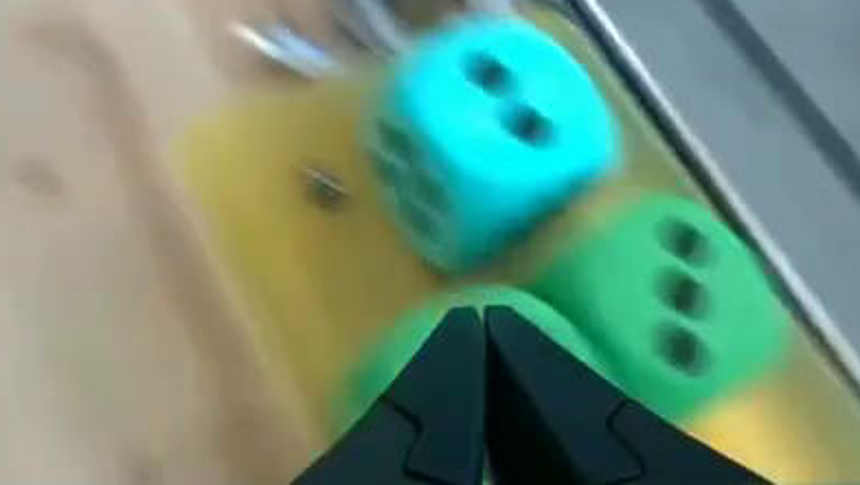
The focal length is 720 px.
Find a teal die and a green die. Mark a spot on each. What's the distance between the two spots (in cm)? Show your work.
Teal die: at (490, 141), depth ≈ 27.1 cm
Green die: at (661, 288), depth ≈ 25.6 cm
Gap across the image ≈ 8.1 cm
Depth gap = 27.1 - 25.6 = 1.5 cm
Straight-line distance = √(gap across the image² + depth gap²) = √(8.1² + 1.5²) = 8.2 cm
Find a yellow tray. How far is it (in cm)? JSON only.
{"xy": [330, 275], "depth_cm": 32.3}
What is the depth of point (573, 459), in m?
0.063
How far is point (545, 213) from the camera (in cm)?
28.8
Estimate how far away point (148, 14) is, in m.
0.365
